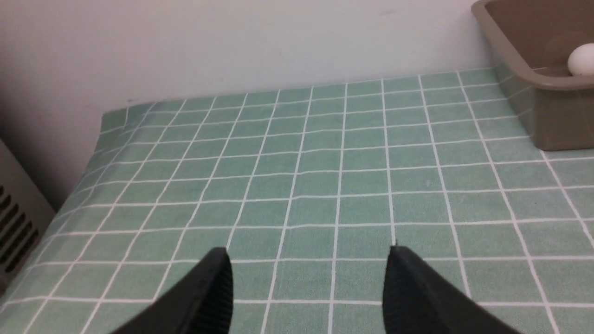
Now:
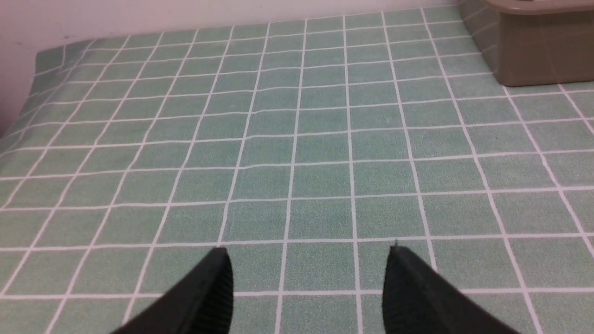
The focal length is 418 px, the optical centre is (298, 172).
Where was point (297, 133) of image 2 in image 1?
[340, 195]
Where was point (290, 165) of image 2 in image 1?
[334, 226]
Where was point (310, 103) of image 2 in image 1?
[352, 164]
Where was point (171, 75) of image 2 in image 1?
[224, 137]
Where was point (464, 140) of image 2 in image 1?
[504, 205]
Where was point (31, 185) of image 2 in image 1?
[100, 240]
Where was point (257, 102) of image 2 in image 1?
[302, 164]
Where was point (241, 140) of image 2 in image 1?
[288, 200]
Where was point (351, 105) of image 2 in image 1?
[391, 168]
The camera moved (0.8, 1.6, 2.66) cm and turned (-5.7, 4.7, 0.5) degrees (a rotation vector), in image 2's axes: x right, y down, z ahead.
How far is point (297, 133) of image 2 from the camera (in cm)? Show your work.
Same point in image 1: (340, 195)
Lens distortion: small
Corrected for the turn = (340, 195) rotated by (5.7, -4.7, -0.5) degrees = (306, 153)
Parallax in y = 153 − 133 = 20 px
Pixels from centre = 153 − 172 = -19 px
Depth = (focal length × move down − pixels from centre × move ahead) / parallax = (418 × 1.6 − (-19) × 2.66) / 20 = (668.8 − (-50.54)) / 20 = 719.34 / 20 = 36.0 cm
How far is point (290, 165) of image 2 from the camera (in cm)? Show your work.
Same point in image 1: (334, 226)
Lens distortion: small
Corrected for the turn = (334, 226) rotated by (5.7, -4.7, -0.5) degrees = (300, 184)
Parallax in y = 184 − 165 = 19 px
Pixels from centre = 184 − 172 = 12 px
Depth = (focal length × move down − pixels from centre × move ahead) / parallax = (418 × 1.6 − 12 × 2.66) / 19 = (668.8 − 31.92) / 19 = 636.88 / 19 = 33.5 cm
